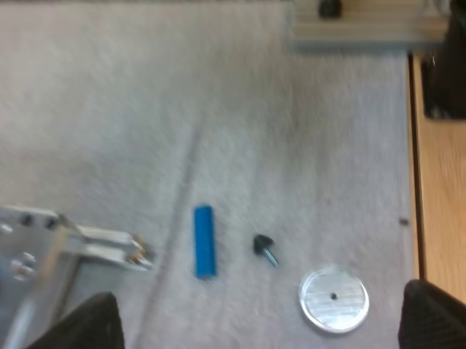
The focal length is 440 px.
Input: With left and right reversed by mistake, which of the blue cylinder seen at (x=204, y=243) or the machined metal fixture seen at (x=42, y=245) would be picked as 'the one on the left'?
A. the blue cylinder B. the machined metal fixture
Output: A.
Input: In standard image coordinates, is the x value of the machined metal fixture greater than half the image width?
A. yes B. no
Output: B.
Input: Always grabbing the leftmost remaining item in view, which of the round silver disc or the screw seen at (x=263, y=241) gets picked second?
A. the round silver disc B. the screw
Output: A.
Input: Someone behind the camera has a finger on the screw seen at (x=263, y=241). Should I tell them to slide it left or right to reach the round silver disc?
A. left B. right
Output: B.
